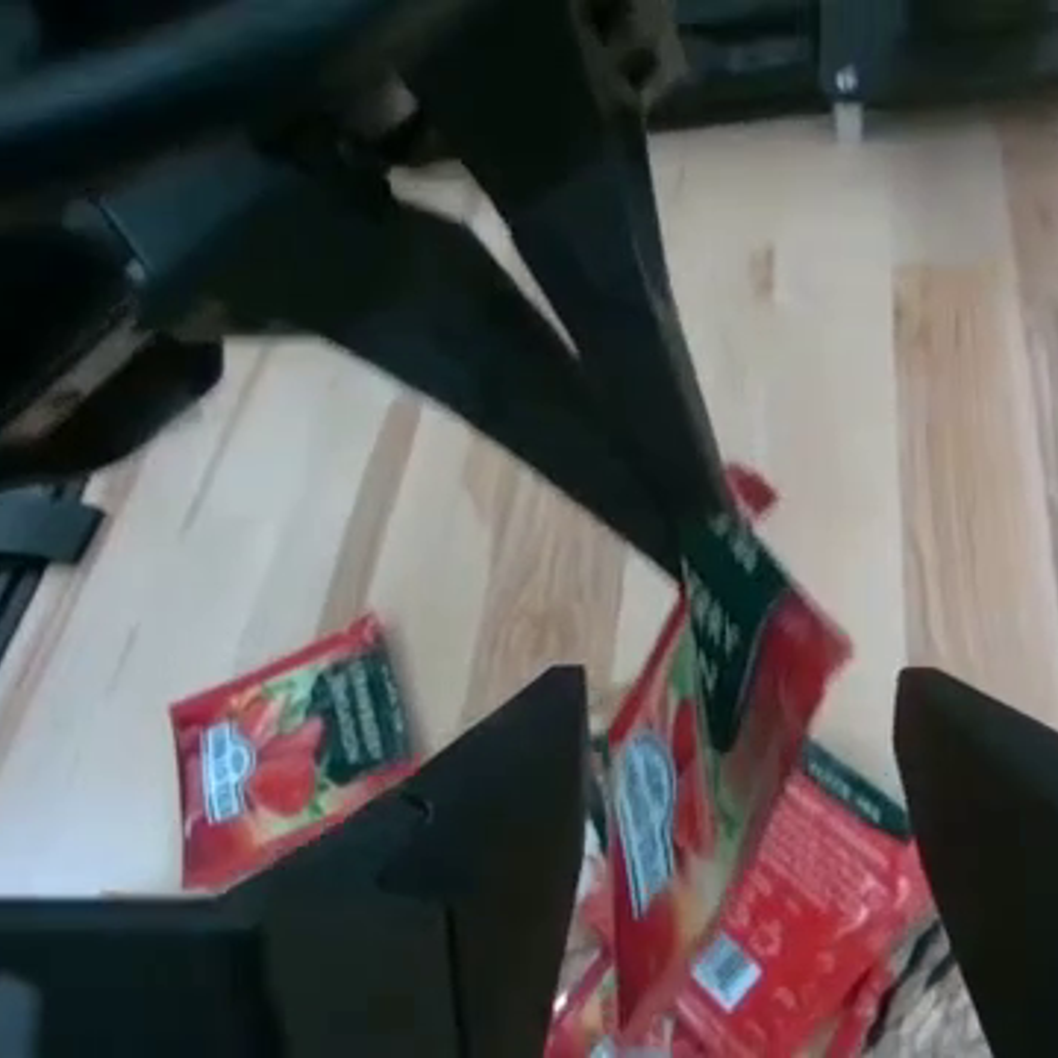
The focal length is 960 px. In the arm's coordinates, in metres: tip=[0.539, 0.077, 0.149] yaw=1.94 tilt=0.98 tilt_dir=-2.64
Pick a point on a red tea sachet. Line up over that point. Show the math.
Red tea sachet: at (286, 736)
Where the gripper would land: (753, 728)
Offset right in the image ≈ -0.156 m
Offset up in the image ≈ 0.071 m
Image right, in the arm's axes = (cos(yaw), sin(yaw)) = (cos(1.94), sin(1.94)) = (-0.361, 0.933)
Image up, in the arm's axes = (-sin(yaw), cos(yaw)) = (-0.933, -0.361)
Move = offset right × image right + offset up × image up = -0.156 × (-0.361, 0.933) + 0.071 × (-0.933, -0.361) = (-0.010, -0.171) m
New position = tip + move = (0.539, 0.077) + (-0.010, -0.171) = (0.529, -0.094) m
Distance to move = √((-0.010)² + (-0.171)²) = 0.171 m
Lined up before the move (within 0.02 m)? 0.171 ≥ 0.02, so no
